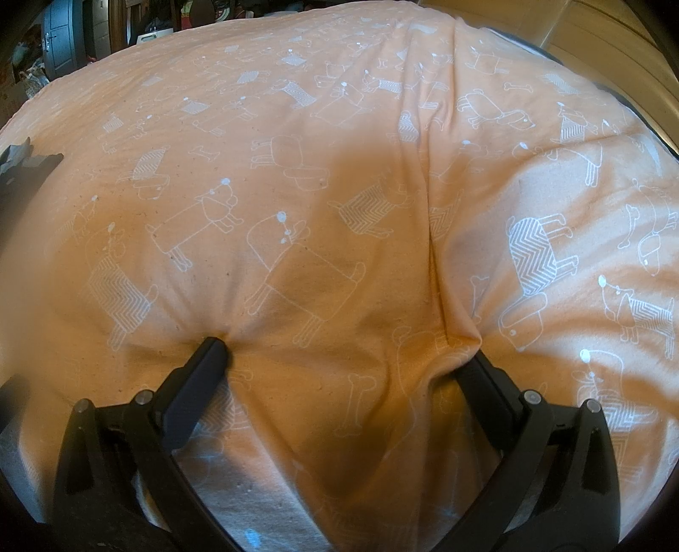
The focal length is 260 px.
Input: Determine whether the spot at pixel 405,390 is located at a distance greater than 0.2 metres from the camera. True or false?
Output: False
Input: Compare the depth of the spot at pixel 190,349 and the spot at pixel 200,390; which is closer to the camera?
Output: spot at pixel 200,390
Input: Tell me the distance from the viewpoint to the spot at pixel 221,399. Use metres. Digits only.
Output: 0.080
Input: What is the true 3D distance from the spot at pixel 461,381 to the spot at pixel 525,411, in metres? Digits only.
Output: 0.031
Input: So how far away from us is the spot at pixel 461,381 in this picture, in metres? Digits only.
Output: 0.082
